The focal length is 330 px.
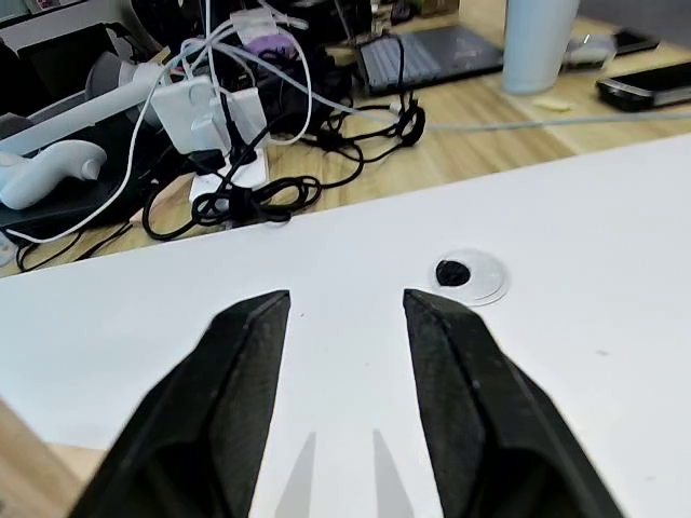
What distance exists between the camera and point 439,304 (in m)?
0.081

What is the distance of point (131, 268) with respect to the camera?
332 millimetres

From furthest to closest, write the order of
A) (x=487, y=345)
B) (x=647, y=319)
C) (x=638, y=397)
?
(x=647, y=319)
(x=638, y=397)
(x=487, y=345)

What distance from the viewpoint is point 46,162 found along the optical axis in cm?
41.0

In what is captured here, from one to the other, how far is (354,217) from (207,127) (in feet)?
0.747

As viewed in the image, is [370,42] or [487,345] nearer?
[487,345]

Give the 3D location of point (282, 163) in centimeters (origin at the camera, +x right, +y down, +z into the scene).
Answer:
(-8.7, -16.0, 45.5)

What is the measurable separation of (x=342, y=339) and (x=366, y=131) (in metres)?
0.358

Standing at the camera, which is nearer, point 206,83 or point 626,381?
point 626,381

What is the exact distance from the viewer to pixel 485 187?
12.92 inches

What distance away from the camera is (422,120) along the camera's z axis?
409 millimetres

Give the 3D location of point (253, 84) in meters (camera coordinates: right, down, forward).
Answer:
(-0.127, -0.267, 0.454)

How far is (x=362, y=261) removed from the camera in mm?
282

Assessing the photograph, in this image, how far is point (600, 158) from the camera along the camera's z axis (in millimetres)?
327

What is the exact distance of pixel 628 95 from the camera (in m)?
0.386

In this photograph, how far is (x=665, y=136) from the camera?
34.1 cm

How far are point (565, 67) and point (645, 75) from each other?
0.368 ft

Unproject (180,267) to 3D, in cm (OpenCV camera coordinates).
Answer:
(-16.0, -1.1, 32.0)

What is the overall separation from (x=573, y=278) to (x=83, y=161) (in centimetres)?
56.1

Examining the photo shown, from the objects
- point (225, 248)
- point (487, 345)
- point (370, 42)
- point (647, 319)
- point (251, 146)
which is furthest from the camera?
point (370, 42)

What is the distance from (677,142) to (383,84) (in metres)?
0.406

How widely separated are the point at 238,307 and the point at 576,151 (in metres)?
0.412

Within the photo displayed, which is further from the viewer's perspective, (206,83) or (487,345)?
(206,83)
